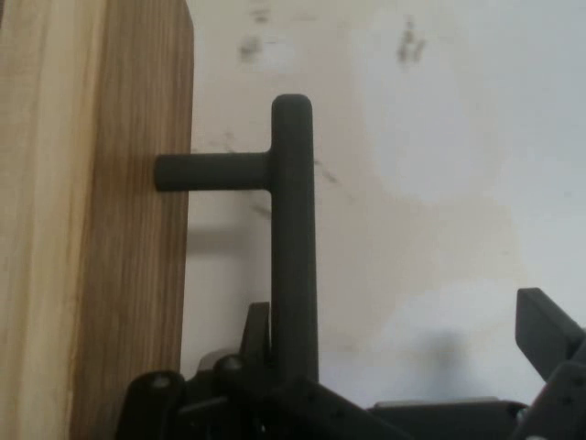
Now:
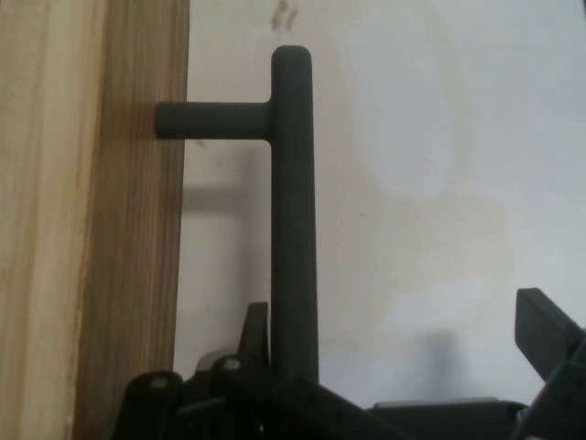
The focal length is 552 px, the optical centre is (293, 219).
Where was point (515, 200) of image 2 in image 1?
out of view
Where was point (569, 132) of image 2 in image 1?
out of view
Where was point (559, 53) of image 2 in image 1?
out of view
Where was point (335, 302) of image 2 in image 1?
[484, 342]
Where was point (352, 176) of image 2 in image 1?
[492, 209]
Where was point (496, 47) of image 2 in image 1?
out of view
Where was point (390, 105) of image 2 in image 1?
[525, 135]
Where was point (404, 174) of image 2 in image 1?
[545, 207]
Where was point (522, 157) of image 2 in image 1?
out of view
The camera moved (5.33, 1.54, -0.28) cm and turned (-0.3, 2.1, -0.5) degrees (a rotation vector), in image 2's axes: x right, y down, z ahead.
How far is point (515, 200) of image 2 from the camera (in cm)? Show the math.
In image 1: out of view, so can't triangulate
Depth by eye ≈ 25.9 cm
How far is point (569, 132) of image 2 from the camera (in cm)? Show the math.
In image 1: out of view, so can't triangulate
Depth by eye ≈ 27.0 cm
